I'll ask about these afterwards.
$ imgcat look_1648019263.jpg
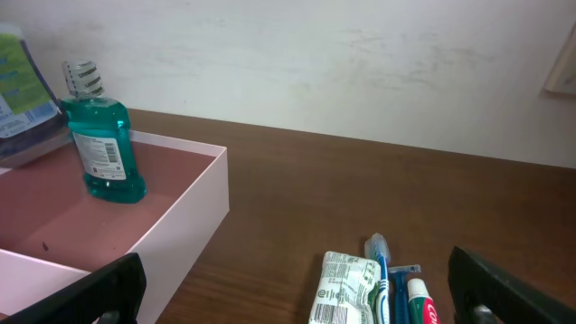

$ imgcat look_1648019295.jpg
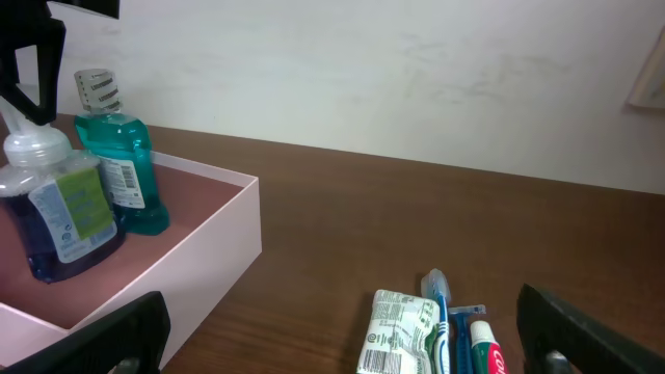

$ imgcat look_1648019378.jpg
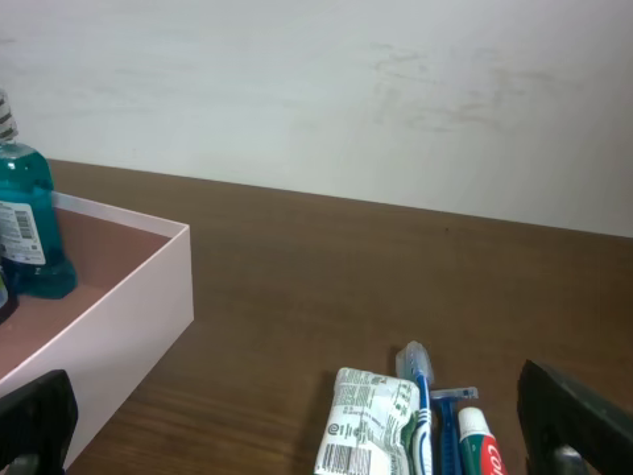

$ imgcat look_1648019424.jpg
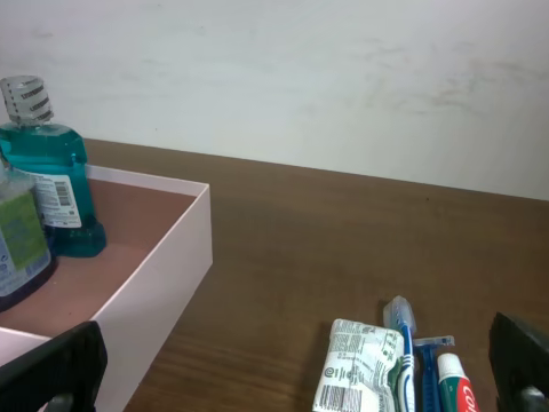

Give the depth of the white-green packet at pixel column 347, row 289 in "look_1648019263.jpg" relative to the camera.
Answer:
9.9 inches.
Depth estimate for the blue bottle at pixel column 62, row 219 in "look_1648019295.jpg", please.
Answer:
11.1 inches.
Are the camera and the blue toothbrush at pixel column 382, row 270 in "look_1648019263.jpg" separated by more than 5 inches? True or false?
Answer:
True.
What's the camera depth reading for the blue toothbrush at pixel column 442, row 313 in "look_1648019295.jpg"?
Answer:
11.3 inches.
